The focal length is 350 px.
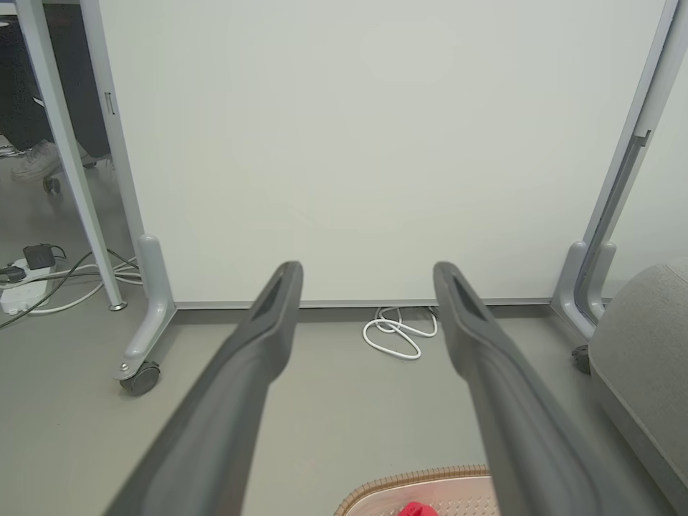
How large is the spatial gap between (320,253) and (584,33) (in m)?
0.65

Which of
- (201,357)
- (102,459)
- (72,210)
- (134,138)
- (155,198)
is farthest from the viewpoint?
(72,210)

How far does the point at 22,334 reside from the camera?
0.84 m

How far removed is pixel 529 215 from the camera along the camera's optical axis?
0.73 metres

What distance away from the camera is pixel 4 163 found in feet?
6.30

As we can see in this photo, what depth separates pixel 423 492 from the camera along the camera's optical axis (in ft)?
1.34

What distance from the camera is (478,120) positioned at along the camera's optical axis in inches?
24.94

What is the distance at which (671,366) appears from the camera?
1.429ft

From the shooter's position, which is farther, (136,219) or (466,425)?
(136,219)

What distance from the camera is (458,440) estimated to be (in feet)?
2.00

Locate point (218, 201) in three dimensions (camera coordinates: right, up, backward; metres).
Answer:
(-0.243, 0.112, -0.707)

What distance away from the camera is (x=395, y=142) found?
0.65 meters

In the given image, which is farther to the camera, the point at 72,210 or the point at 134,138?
the point at 72,210

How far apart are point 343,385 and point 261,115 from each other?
535 millimetres

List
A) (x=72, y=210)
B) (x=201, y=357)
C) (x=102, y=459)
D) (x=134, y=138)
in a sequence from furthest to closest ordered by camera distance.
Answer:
(x=72, y=210), (x=201, y=357), (x=134, y=138), (x=102, y=459)

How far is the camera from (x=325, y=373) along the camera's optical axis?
29.18 inches

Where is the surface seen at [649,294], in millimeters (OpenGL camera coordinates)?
(477, -58, -494)

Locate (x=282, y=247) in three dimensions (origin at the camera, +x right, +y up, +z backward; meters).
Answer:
(-0.128, 0.023, -0.760)

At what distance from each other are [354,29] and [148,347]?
69.0 centimetres

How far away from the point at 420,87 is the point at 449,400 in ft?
1.96

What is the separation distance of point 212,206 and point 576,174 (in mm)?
753

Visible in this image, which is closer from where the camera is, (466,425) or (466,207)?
(466,425)

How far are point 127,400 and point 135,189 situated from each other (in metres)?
0.39
